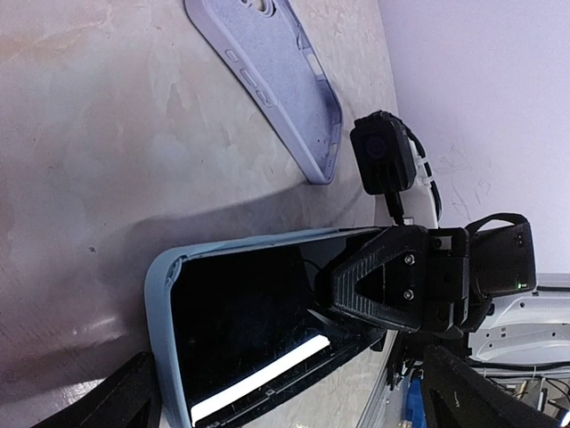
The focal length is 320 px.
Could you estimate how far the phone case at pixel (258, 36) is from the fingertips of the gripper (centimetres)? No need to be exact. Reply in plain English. The gap between the jaw tips and the phone case at pixel (258, 36) is about 16 cm.
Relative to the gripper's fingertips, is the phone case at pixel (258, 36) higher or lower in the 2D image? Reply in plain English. In the 2D image, the phone case at pixel (258, 36) appears higher than the gripper's fingertips.
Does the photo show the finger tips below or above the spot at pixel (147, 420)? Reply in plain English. In the photo, the finger tips are above the spot at pixel (147, 420).
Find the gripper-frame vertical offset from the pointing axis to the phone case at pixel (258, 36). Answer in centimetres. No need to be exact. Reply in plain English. In the gripper frame, the vertical correction needed to align with the phone case at pixel (258, 36) is 11 cm up.
